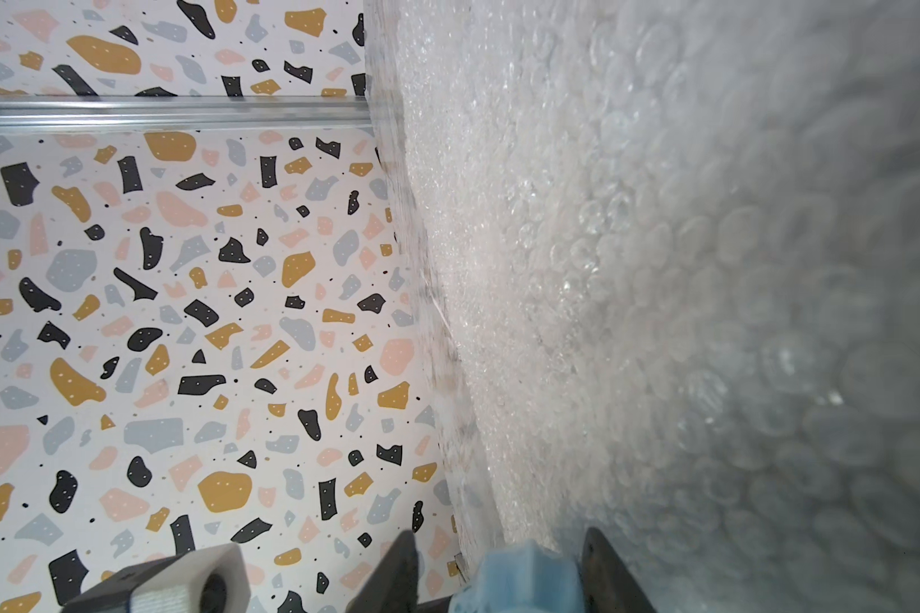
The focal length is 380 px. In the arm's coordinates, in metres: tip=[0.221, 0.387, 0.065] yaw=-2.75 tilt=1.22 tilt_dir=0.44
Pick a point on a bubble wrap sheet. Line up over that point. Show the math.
Bubble wrap sheet: at (722, 204)
Going straight down, the gripper lands at: (658, 493)
Offset right in the picture ≈ -0.004 m
Offset up in the picture ≈ 0.075 m
Picture right, in the arm's axes = (cos(yaw), sin(yaw)) = (cos(-2.75), sin(-2.75)) = (-0.924, -0.382)
Picture up, in the arm's axes = (-sin(yaw), cos(yaw)) = (0.382, -0.924)
Move = offset right * picture right + offset up * picture up = -0.004 * (-0.924, -0.382) + 0.075 * (0.382, -0.924) = (0.032, -0.068) m
Goal = tip + move = (0.221, 0.387) + (0.032, -0.068) = (0.253, 0.319) m
Length of the move = sqrt(0.032^2 + (-0.068)^2) = 0.075 m
Already lined up (within 0.02 m)? 0.075 >= 0.02, so no
